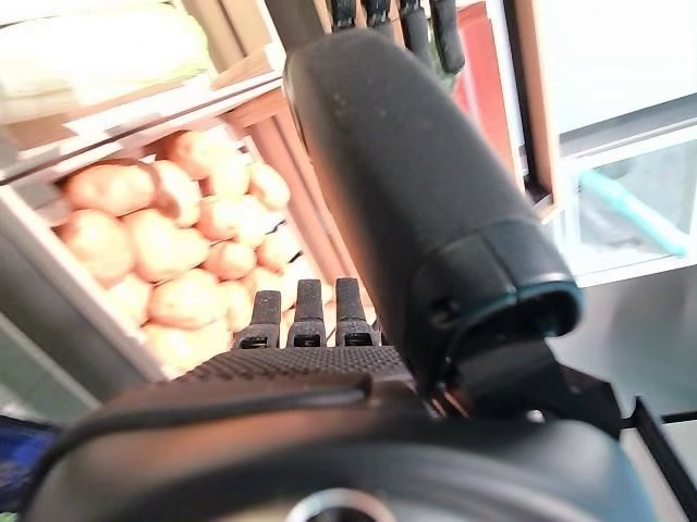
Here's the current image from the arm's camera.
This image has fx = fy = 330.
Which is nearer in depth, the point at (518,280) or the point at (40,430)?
The point at (518,280).
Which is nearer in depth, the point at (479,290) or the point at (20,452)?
The point at (479,290).
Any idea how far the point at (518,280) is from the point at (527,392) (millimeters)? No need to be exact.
19 mm.
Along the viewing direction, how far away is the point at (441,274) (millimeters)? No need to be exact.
55 mm.
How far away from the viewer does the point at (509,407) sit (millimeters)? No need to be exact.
55 mm.
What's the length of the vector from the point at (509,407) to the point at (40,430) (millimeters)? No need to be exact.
331 mm.
